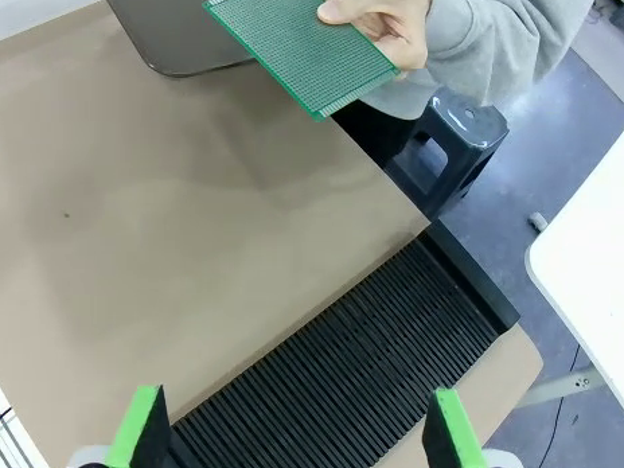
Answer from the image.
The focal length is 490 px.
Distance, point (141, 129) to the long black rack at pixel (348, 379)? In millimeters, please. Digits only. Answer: 442
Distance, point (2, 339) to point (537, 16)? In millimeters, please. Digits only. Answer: 737
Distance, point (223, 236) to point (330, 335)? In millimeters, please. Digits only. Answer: 185
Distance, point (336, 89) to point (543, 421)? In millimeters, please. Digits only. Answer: 1613
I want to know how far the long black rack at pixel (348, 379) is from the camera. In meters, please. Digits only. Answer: 0.546
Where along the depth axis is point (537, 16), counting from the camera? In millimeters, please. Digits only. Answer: 485
